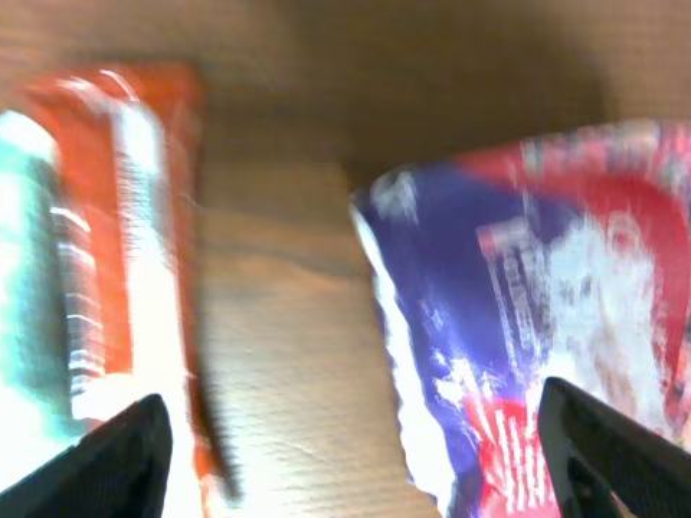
**How far is the spot at (x=608, y=58) from me, looking through this camera? (Unit: centimeters) Just the number.**
22.0

**Is the spot at (x=298, y=456) set back farther from the camera than the spot at (x=550, y=173)? Yes or no?**
Yes

**Looking at this photo, what's the depth of the spot at (x=179, y=393)? (Unit: centimeters) Just the number.**
15.4

**Distance from the spot at (x=68, y=422) to the spot at (x=179, y=393)? (Unit: centimeters) Just the number.**
3.5

**Give the depth of the spot at (x=68, y=422) relative to the camera. (Unit: centimeters) Just the number.**
14.7

**From the camera's point of view, is the spot at (x=95, y=317) more than 36 centimeters away? Yes or no?**
No

**please estimate depth for the spot at (x=619, y=89)
(Unit: centimeters) Just the number.**
22.3

